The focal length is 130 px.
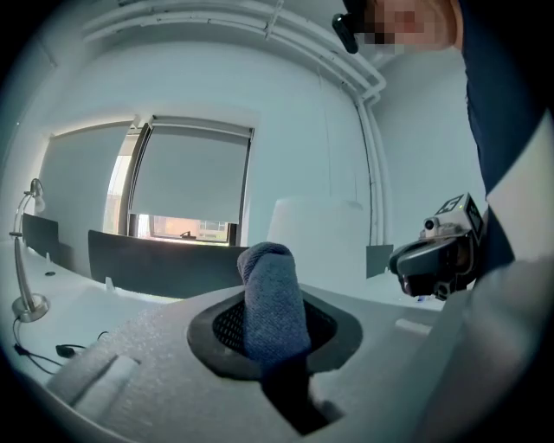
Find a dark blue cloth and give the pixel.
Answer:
[273,294]

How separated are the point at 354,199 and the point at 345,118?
2.540 ft

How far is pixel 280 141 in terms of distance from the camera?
0.689 metres

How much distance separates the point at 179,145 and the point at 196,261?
0.722m

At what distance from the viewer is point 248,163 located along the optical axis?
2.546 ft

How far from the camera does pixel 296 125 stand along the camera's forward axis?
73.2 cm

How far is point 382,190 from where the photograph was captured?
950 mm

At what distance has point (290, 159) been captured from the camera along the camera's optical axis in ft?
2.318

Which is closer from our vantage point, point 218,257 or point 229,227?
point 218,257

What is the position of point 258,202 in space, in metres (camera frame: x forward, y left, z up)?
(0.635, 0.091, 0.095)

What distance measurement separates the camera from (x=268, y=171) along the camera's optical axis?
659 millimetres

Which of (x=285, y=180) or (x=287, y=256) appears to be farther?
(x=285, y=180)

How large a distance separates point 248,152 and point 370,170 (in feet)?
3.404

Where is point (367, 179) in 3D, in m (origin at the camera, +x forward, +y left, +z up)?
(0.975, -0.786, 0.362)

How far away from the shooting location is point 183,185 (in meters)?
0.655

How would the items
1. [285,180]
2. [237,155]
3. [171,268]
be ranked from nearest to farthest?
[171,268] < [285,180] < [237,155]

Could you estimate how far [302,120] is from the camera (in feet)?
2.467

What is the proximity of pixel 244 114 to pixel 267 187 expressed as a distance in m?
0.496
